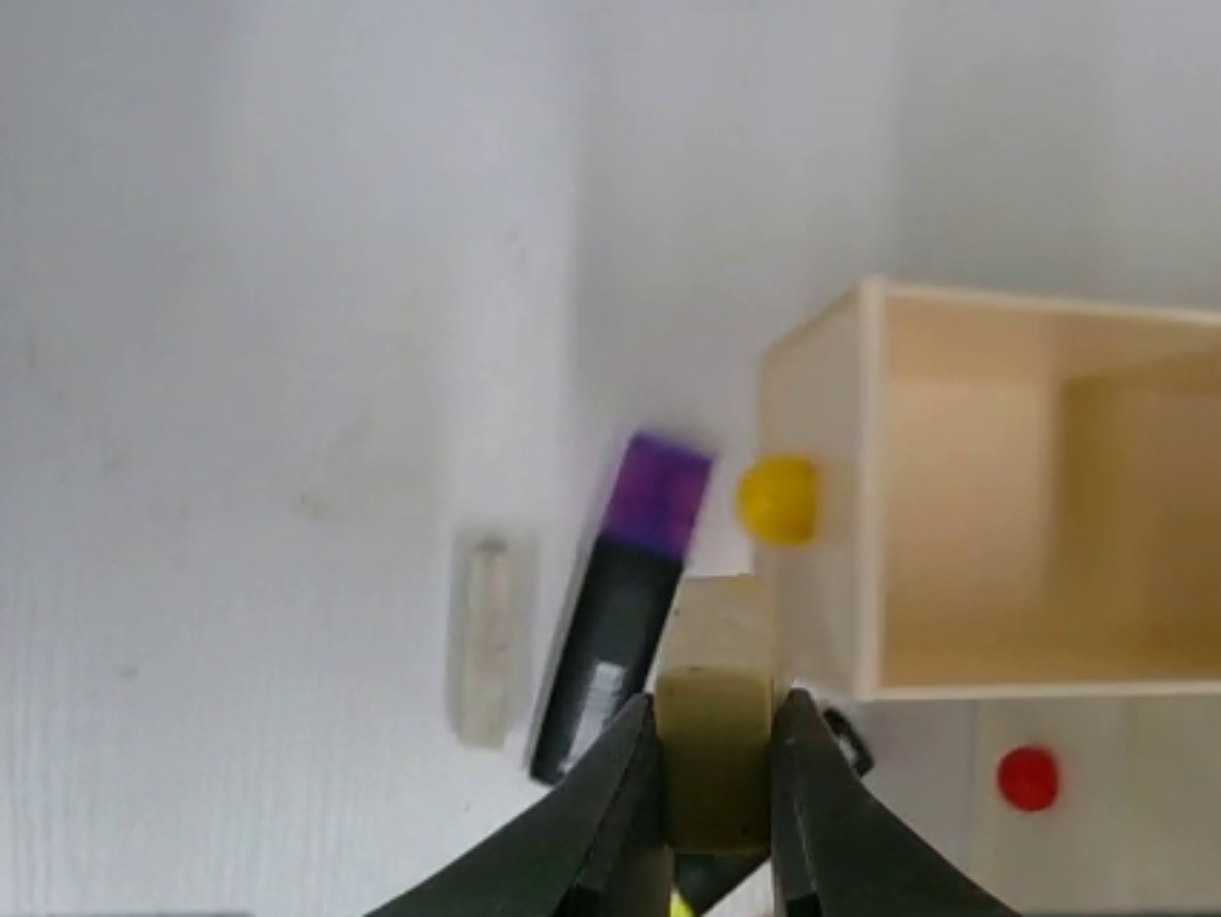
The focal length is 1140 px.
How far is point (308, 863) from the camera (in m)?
0.311
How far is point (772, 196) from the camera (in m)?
0.353
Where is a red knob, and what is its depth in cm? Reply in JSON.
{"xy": [1030, 769], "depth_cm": 32.6}
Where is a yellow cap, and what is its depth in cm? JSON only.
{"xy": [775, 497], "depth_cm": 22.7}
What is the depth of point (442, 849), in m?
0.322
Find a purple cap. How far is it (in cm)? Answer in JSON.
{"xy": [660, 482], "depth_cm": 32.8}
